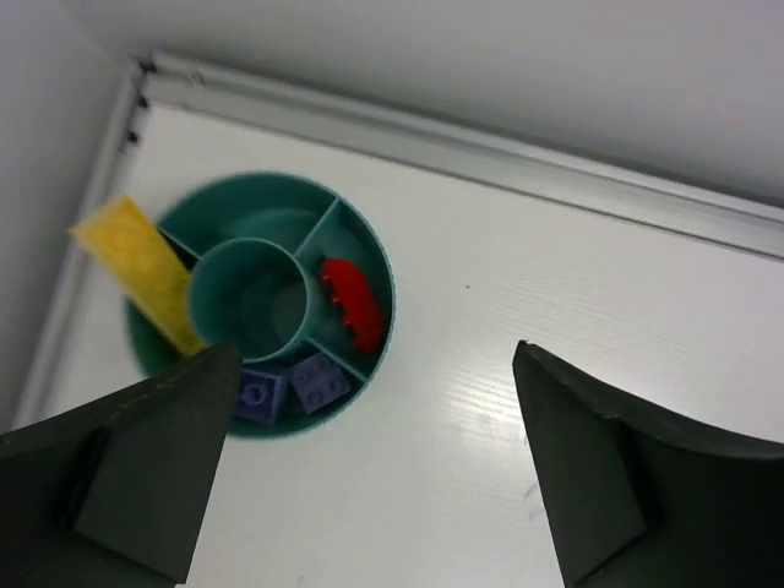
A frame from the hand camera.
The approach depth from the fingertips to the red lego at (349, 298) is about 11.8 centimetres.
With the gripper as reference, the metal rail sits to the right.
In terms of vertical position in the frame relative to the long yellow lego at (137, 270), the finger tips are further down.
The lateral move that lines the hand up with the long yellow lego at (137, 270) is 12.8 centimetres to the left.
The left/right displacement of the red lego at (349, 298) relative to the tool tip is 2.3 centimetres to the left.
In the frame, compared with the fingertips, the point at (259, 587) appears lower.
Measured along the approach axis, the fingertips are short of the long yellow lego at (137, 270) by 8.9 centimetres.
